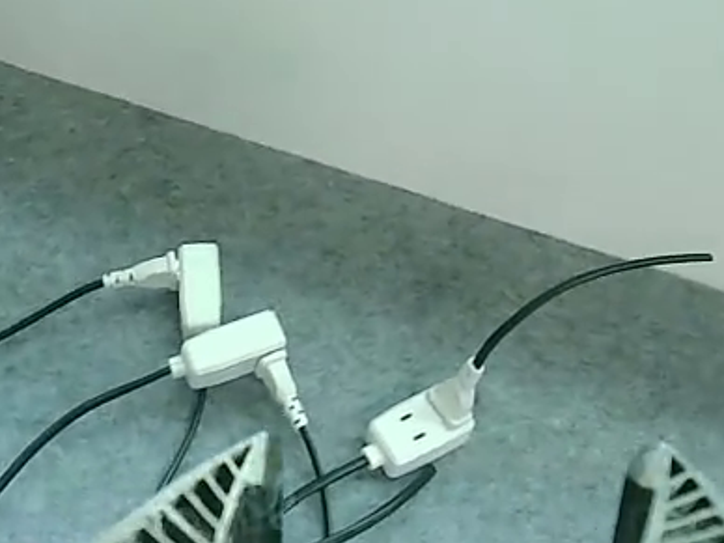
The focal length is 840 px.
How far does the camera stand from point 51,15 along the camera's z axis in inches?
20.50

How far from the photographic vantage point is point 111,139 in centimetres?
52.8

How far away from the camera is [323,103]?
512 millimetres

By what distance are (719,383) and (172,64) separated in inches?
14.86

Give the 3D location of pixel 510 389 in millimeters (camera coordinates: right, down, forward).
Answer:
(82, 65, 463)

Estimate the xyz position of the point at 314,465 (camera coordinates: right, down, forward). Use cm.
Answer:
(-2.3, 9.4, 40.6)

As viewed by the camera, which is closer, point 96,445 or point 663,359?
point 96,445

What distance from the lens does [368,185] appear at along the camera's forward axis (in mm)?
539

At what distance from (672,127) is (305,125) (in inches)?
8.45

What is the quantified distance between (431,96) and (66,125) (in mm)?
230

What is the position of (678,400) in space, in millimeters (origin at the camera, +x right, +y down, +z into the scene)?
(178, 73, 478)

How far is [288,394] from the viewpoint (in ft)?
1.355

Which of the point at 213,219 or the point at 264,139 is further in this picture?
the point at 264,139

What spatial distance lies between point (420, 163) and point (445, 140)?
2.4 centimetres

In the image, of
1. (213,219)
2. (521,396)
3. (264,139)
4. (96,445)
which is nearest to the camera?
(96,445)

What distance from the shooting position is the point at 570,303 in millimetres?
508

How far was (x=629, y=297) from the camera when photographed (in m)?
0.519

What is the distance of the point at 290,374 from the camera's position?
1.360 ft

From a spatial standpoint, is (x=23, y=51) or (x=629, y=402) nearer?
(x=629, y=402)

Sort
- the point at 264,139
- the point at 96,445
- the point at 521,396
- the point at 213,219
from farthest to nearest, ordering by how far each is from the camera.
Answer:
the point at 264,139
the point at 213,219
the point at 521,396
the point at 96,445

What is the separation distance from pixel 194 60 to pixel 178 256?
0.141 m

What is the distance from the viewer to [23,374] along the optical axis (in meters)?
0.421

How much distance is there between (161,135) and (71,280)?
125 mm
